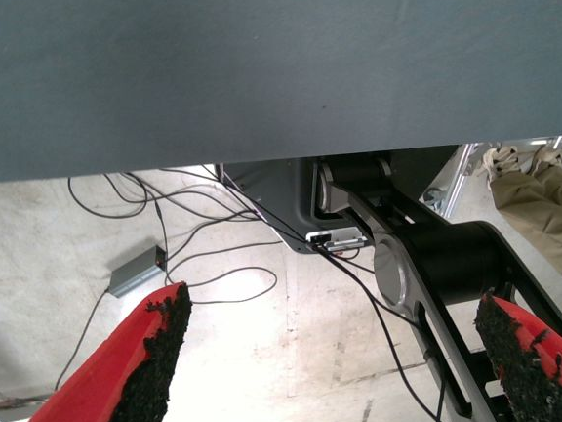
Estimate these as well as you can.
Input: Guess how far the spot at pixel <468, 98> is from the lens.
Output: 0.227 m
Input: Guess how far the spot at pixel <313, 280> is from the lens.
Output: 1.660 m
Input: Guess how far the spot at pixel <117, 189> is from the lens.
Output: 1.199 m
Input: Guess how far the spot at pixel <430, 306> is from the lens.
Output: 0.481 m
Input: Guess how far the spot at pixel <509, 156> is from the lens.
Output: 1.387 m
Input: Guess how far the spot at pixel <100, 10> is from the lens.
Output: 0.165 m
